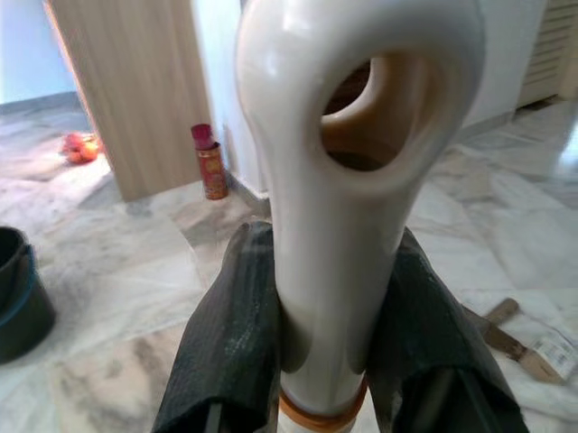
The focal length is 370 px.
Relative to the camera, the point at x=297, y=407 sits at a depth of 8.6 centimeters.
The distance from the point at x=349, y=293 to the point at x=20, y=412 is 115.4 centimeters.
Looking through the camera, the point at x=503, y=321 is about 100.3 centimeters away.
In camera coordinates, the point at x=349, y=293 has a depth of 6.1 centimeters.
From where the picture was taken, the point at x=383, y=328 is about 6.6 centimeters away.
